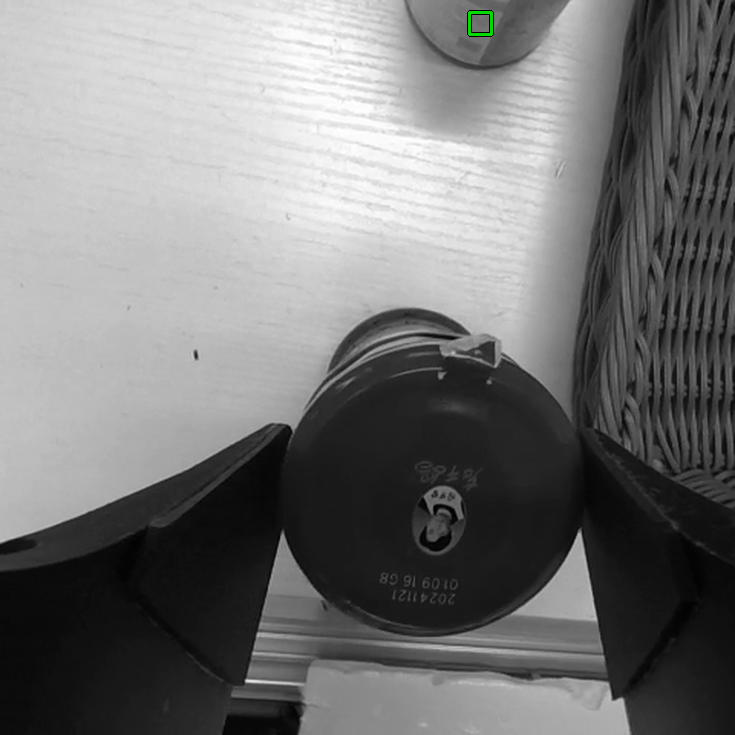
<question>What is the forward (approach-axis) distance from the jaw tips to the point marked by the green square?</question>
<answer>Close to 130 mm.</answer>
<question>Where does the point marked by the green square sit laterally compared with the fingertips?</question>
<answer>Maybe 13 mm right.</answer>
